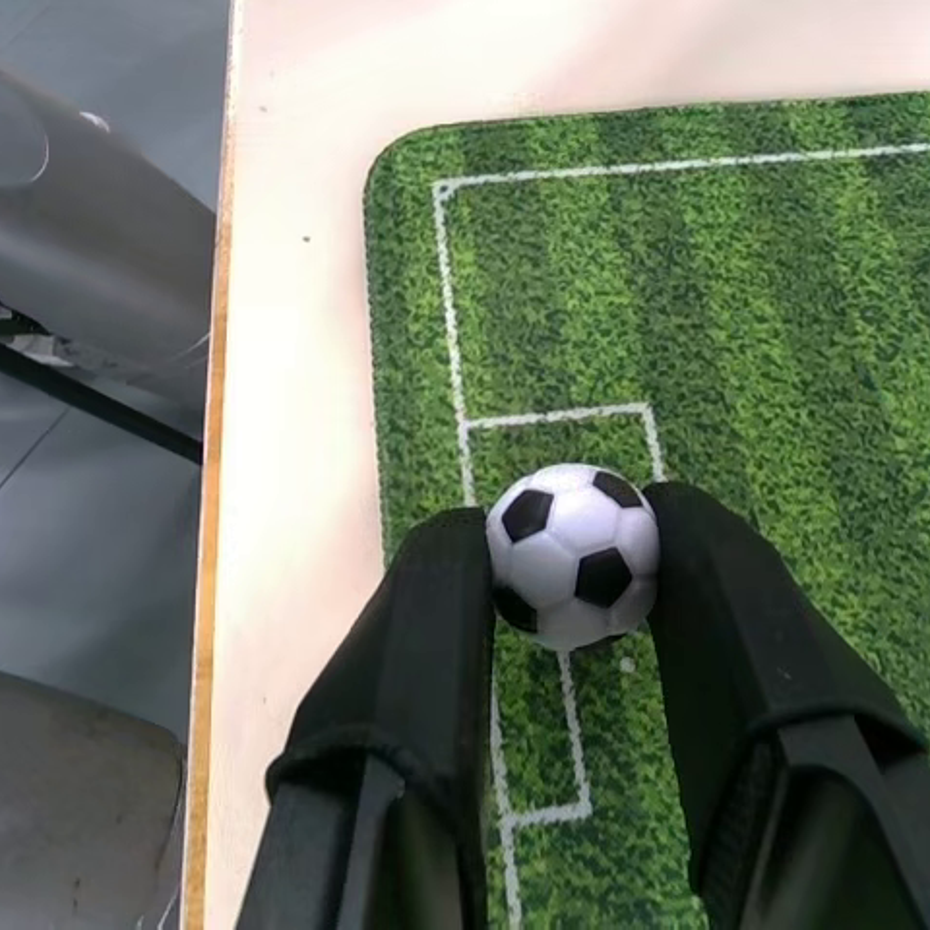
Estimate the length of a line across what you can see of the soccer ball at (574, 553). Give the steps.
Actual span ~ 2.2 cm
Endpoints: (563, 463), (587, 646)
Span in pixels = sqrt((587 - 563)**2 + (646 - 463)**2) = 185 px
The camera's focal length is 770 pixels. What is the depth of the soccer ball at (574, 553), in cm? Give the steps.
Distance from the camera = focal length * actual span / span in pixels = 770 * 2.2 / 185 = 9.2 cm
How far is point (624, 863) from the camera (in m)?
0.102
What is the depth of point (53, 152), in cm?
33.0
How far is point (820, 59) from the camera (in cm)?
16.1
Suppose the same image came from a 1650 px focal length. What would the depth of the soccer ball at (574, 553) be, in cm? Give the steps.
Distance from the camera = focal length * actual span / span in pixels = 1650 * 2.2 / 185 = 19.6 cm
